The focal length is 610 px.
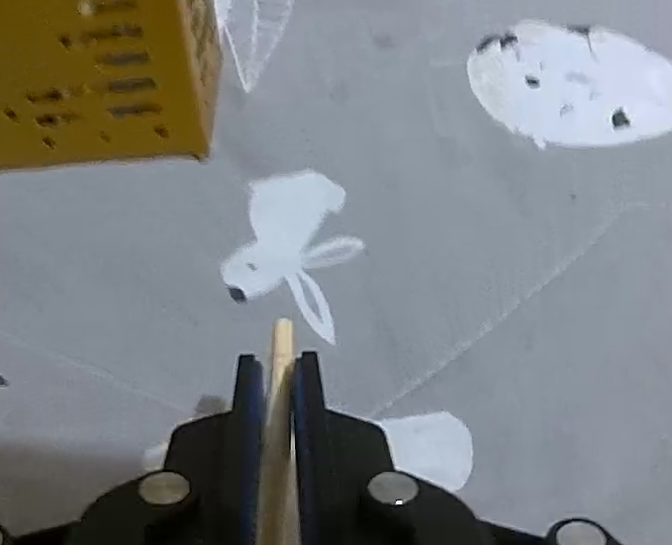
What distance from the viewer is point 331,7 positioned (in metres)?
0.282

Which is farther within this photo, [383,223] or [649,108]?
[649,108]

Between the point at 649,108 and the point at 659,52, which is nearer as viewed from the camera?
the point at 649,108

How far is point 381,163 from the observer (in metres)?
0.213

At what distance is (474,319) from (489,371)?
17mm

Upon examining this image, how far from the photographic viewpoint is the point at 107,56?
0.612ft

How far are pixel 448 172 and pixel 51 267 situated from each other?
0.139 meters

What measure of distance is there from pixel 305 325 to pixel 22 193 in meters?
0.124

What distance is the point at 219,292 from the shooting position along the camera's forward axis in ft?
0.588

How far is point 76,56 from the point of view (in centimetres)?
18.4

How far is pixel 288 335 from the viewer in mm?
145

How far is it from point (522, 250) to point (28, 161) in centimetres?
18.7

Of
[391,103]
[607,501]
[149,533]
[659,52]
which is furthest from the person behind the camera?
[659,52]

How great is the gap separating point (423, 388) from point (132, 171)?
5.18 inches

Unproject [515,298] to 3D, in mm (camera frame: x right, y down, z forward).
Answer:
(54, 8, 177)

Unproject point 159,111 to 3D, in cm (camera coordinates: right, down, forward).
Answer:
(-6.2, -5.7, 20.6)

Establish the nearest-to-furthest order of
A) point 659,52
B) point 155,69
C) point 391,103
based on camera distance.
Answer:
point 155,69 < point 391,103 < point 659,52

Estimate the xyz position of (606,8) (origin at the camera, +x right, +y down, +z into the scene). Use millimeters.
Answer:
(153, -140, 290)

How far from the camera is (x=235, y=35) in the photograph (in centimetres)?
26.9

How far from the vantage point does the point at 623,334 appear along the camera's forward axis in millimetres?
168

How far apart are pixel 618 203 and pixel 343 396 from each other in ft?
0.395

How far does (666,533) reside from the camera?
130 millimetres

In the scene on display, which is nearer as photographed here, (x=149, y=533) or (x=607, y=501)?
(x=149, y=533)
